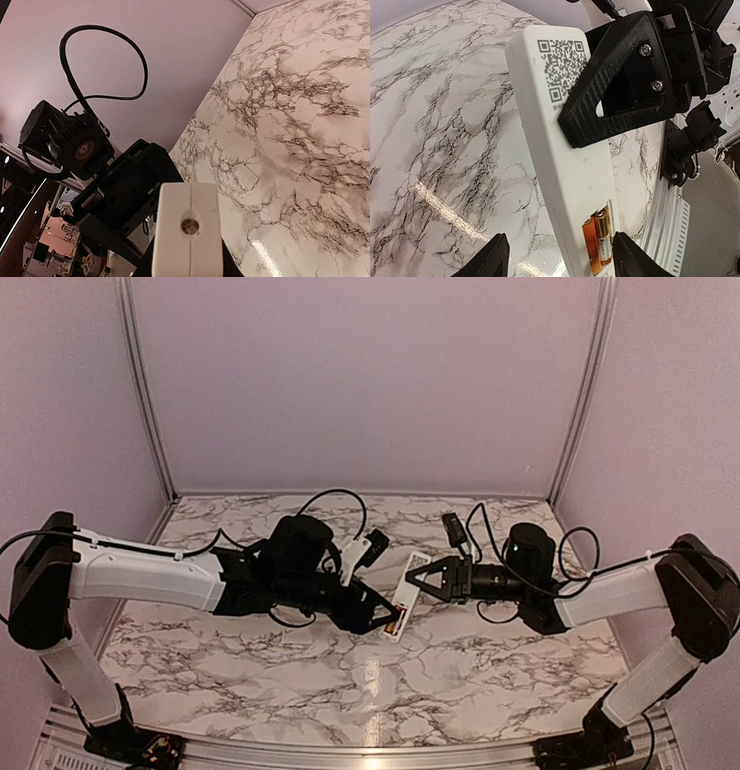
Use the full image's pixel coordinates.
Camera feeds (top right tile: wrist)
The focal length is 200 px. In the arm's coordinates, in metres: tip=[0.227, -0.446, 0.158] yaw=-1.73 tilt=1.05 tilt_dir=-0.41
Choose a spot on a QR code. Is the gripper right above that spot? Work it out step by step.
QR code: at (558, 63)
Spot straight below the gripper: (560, 243)
Offset right in the picture ≈ -0.024 m
Offset up in the picture ≈ 0.059 m
Picture right, in the arm's axes = (cos(yaw), sin(yaw)) = (cos(-1.73), sin(-1.73)) = (-0.159, -0.987)
Picture up, in the arm's axes = (-sin(yaw), cos(yaw)) = (0.987, -0.159)
Move = offset right * picture right + offset up * picture up = -0.024 * (-0.159, -0.987) + 0.059 * (0.987, -0.159) = (0.062, 0.014) m
New position = tip + move = (0.227, -0.446) + (0.062, 0.014) = (0.289, -0.432) m
Length of the move = sqrt(0.062^2 + 0.014^2) = 0.064 m
Lined up (within 0.02 m)? 0.064 >= 0.02, so no
